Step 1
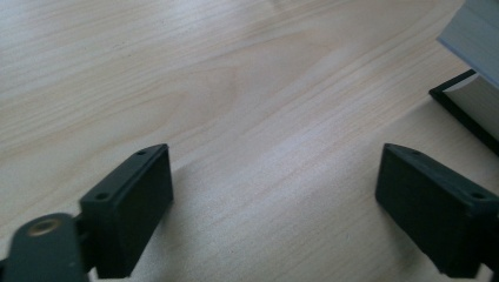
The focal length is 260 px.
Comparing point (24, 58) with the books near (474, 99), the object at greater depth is point (24, 58).
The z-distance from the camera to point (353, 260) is 92 mm.
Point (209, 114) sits 120 mm from the camera.
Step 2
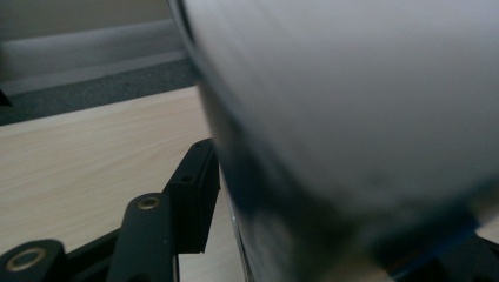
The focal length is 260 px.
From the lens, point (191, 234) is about 74 mm away.
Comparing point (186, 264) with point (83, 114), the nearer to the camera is point (186, 264).
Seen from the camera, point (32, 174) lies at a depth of 279 mm.
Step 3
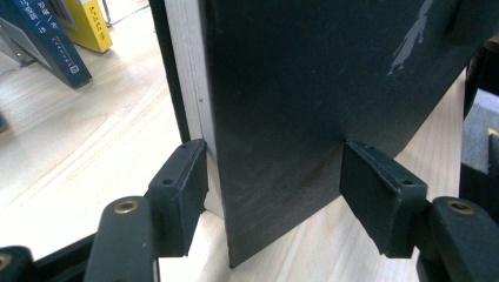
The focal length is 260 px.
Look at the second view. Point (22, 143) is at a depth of 302 mm.
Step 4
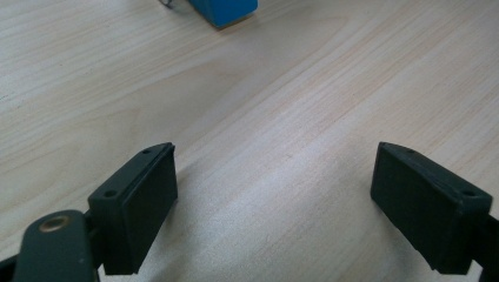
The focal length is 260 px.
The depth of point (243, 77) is 134 mm.
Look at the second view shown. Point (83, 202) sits 262 mm from the camera.
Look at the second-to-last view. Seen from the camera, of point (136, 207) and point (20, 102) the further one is point (20, 102).
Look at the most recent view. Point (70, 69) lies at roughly 136 mm from the camera.
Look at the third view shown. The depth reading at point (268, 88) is 62 mm.
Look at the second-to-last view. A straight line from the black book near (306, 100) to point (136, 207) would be 52 mm long.
